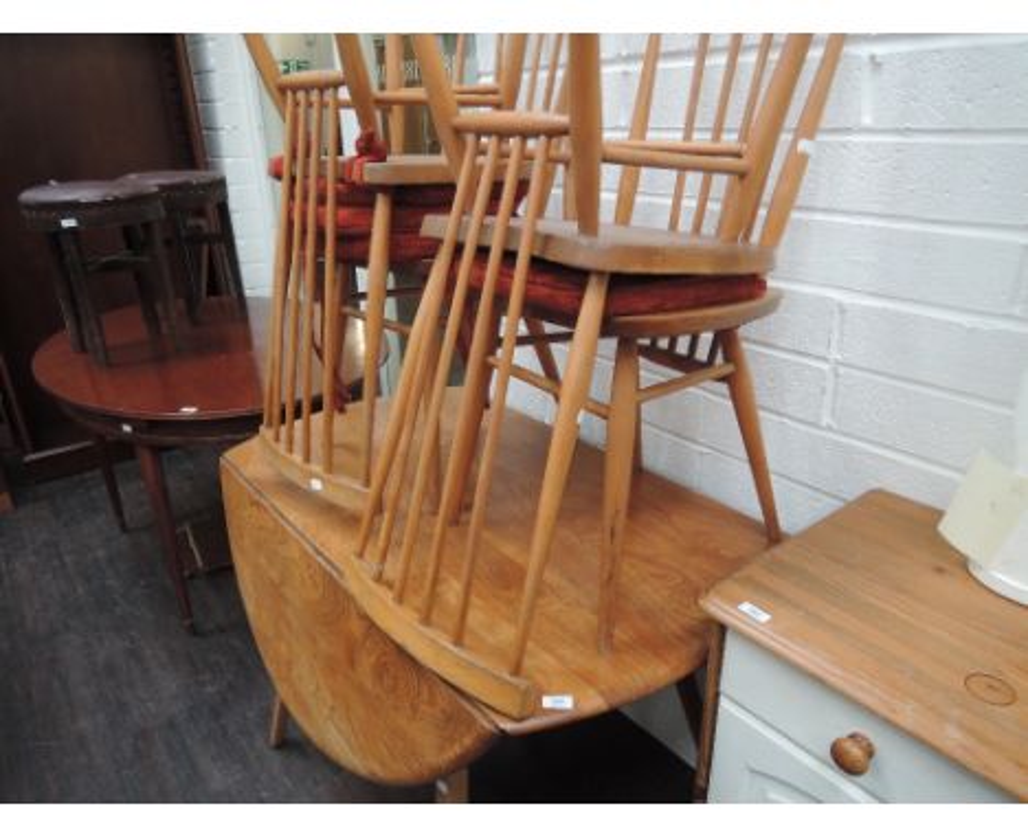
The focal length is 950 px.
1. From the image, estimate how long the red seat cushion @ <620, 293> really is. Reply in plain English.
My estimate is 33.9 centimetres.
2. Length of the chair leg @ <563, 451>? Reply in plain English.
Probably 45.7 centimetres.
